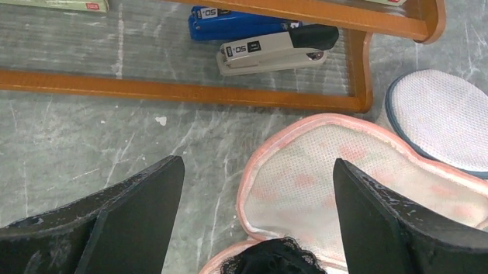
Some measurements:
The length of the stapler at (292, 49) is about 149 mm.
The camera sees the laundry bag at (285, 202) at a depth of 366 mm.
In the real scene, the laundry bag at (285, 202) and the stapler at (292, 49) are separated by 179 mm, point to point.
